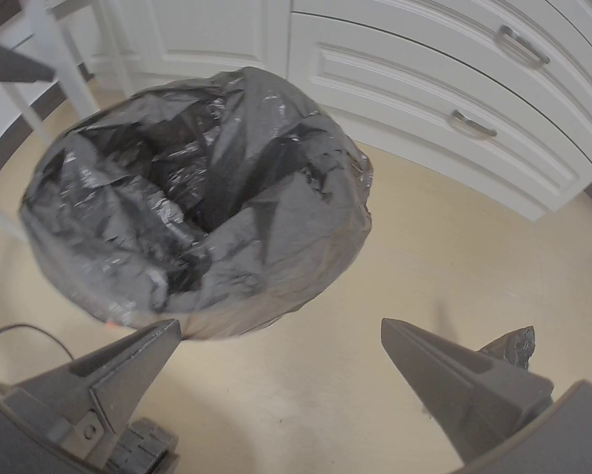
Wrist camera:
<question>In this picture, how far from the camera is point [358, 79]?</question>
<answer>35.6 centimeters.</answer>
<question>What distance separates point [428, 301] from point [353, 280]?</question>
<answer>Approximately 14.8 centimeters.</answer>
<question>How far is point [372, 199] from me, looking through this camera?</question>
<answer>I'd say 44.0 centimeters.</answer>
<question>Along the viewing direction, how far away is point [358, 325]?</question>
<answer>The depth is 33.7 centimeters.</answer>
<question>Out of point [428, 301] and point [444, 238], which one is the farther away?</question>
<answer>That's point [444, 238].</answer>
<question>From the camera, how far is point [353, 280]?</question>
<answer>Roughly 36.8 centimeters.</answer>
<question>Let me know the depth of point [110, 65].</question>
<answer>43.0 centimeters.</answer>
